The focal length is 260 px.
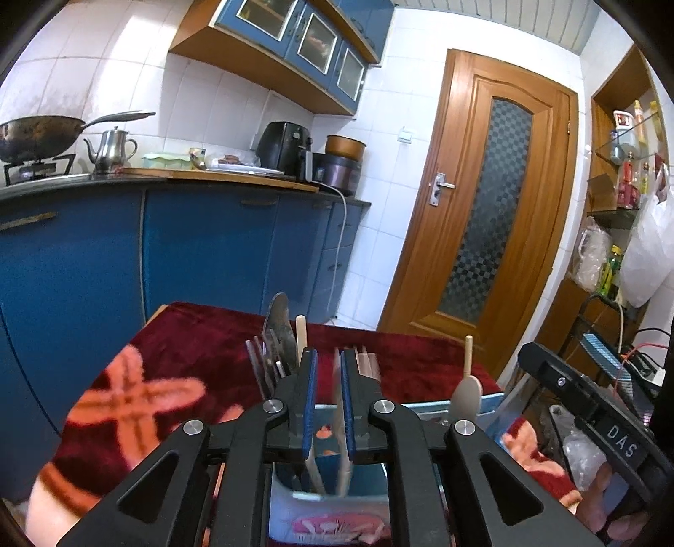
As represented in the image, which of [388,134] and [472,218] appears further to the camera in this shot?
[388,134]

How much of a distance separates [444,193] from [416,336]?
1.004m

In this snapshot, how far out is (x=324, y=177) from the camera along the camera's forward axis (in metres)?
1.270

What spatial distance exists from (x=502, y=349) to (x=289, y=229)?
1.323 metres

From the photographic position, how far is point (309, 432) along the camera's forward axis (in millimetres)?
73

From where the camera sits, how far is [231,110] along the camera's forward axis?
951 mm

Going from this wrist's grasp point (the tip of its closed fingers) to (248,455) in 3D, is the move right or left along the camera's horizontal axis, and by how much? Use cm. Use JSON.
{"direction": "left", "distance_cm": 2.1}

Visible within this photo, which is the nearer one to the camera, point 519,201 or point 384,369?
point 384,369

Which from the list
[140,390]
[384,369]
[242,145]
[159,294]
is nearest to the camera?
[140,390]

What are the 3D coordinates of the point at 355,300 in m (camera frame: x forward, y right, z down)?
(1.660, 0.155, 0.081)

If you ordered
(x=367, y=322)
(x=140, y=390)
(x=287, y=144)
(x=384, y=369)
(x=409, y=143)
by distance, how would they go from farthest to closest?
(x=367, y=322)
(x=409, y=143)
(x=287, y=144)
(x=384, y=369)
(x=140, y=390)

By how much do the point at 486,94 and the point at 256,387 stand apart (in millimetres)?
1608

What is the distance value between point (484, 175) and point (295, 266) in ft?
3.452

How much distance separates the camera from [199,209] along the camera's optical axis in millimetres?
564

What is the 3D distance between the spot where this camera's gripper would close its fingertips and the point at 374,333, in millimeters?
329

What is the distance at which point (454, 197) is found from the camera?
116.6 cm

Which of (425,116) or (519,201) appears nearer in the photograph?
(519,201)

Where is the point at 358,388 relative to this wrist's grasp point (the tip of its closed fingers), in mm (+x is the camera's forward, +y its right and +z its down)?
(-41, 10, 2)

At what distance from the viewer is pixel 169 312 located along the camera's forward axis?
1.117 ft

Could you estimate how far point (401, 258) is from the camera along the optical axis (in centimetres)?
140.8

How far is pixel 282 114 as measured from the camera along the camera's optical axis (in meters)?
1.228

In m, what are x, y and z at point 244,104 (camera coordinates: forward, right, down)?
(0.993, -0.424, -0.900)

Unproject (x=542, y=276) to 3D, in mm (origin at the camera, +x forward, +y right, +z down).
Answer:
(1066, 1144, -64)

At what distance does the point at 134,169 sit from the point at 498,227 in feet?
5.055

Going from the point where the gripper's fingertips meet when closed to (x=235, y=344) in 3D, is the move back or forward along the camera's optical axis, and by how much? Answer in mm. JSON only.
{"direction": "forward", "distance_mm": 195}

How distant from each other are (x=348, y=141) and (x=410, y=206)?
493 mm

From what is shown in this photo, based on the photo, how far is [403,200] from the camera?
137.1cm
